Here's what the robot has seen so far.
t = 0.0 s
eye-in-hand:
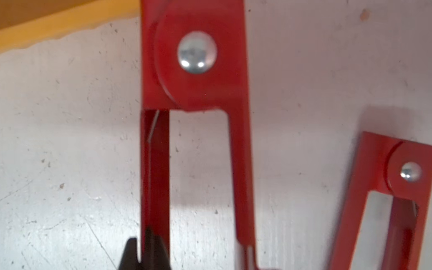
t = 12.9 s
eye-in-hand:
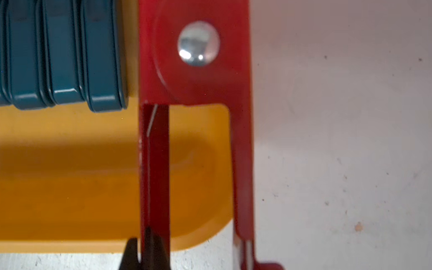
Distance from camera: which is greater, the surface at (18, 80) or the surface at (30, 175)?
the surface at (30, 175)
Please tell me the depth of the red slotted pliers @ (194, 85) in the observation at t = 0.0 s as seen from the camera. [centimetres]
8.5 centimetres
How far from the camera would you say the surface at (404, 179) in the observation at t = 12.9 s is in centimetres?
24.9 centimetres
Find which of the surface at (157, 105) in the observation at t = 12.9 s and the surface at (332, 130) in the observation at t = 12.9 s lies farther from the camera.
the surface at (332, 130) in the observation at t = 12.9 s
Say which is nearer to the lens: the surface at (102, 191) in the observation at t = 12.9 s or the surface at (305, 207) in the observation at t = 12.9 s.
the surface at (102, 191) in the observation at t = 12.9 s
